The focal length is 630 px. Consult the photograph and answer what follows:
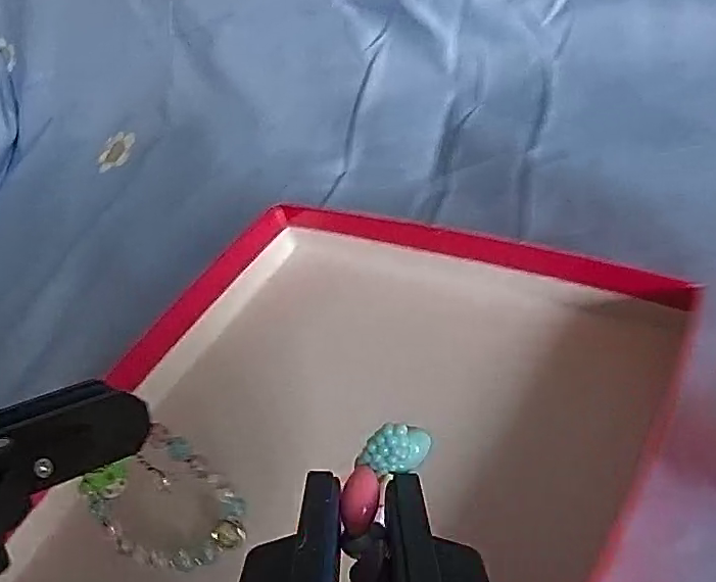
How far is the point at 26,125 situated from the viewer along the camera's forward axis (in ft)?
2.143

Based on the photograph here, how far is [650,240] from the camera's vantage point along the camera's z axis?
24.4cm

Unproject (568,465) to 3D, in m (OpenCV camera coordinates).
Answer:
(0.070, 0.057, 0.195)

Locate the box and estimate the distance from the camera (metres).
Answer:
(496,246), 0.252 metres

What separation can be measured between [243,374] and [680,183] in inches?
8.53

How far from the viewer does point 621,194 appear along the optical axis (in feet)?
0.872

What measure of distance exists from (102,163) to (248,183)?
0.647ft

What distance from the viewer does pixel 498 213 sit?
30.9cm

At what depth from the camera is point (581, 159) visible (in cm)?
29.0

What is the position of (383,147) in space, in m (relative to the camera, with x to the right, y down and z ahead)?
(0.016, -0.092, 0.395)

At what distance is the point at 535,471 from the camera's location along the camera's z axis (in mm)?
199

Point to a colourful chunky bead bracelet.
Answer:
[355, 499]

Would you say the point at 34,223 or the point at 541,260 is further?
the point at 34,223

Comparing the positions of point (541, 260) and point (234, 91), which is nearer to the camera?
point (541, 260)

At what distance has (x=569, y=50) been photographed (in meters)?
0.355

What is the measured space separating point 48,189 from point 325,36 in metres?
0.319

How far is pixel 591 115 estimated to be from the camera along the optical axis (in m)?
0.323

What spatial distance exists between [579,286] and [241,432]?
14.8 centimetres

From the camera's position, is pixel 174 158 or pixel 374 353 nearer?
pixel 374 353
